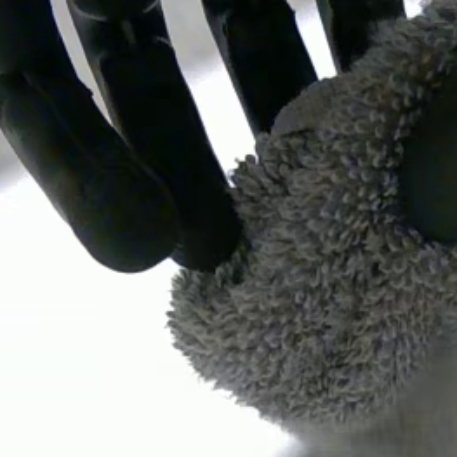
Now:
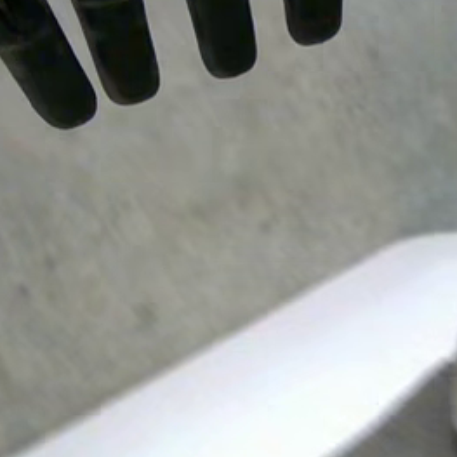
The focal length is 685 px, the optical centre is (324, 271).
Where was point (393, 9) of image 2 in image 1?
out of view
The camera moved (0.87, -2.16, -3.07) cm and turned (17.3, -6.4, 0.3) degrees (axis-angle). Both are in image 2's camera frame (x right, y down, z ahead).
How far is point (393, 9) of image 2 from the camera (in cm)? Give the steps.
In image 1: out of view, so can't triangulate
Estimated depth ~ 104.6 cm
